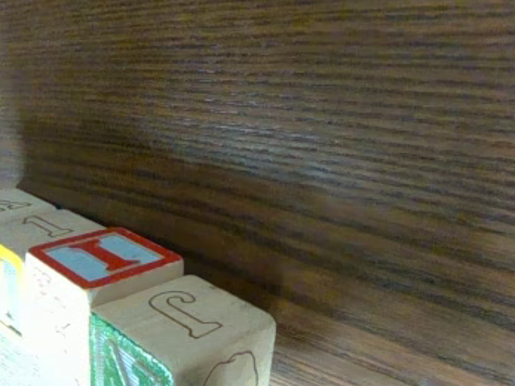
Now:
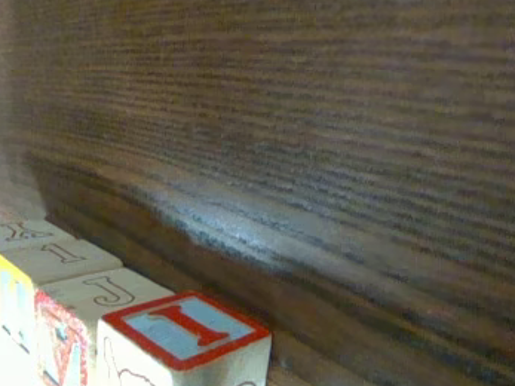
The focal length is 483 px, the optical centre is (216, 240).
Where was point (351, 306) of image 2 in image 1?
[508, 322]
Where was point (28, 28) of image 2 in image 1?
[18, 21]
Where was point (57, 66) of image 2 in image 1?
[65, 64]
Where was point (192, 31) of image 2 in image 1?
[271, 20]
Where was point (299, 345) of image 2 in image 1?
[435, 365]
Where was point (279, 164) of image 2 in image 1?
[405, 170]
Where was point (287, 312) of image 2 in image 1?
[418, 331]
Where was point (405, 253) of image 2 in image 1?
out of view
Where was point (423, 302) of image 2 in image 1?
out of view
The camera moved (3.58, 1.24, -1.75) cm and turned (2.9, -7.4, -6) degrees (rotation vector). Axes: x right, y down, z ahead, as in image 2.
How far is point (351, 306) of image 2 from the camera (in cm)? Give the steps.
In image 1: (508, 322)
Lens distortion: small
Corrected for the turn = (508, 322) rotated by (-2.9, 7.4, 6) degrees = (592, 393)
Parallax in x = 592 - 351 = 241 px
Pixels from centre = 592 - 216 = 376 px
Depth = (focal length * move right - pixels from centre * move ahead) / parallax = (483 * 3.58 - 376 * (-1.75)) / 241 = (1729.14 - (-658)) / 241 = 2387.14 / 241 = 9.9 cm
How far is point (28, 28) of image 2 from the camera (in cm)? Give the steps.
In image 1: (18, 21)
Lens distortion: small
Corrected for the turn = (18, 21) rotated by (-2.9, 7.4, 6) degrees = (112, 43)
Parallax in x = 112 - 28 = 84 px
Pixels from centre = 112 - 216 = -104 px
Depth = (focal length * move right - pixels from centre * move ahead) / parallax = (483 * 3.58 - (-104) * (-1.75)) / 84 = (1729.14 - 182) / 84 = 1547.14 / 84 = 18.4 cm
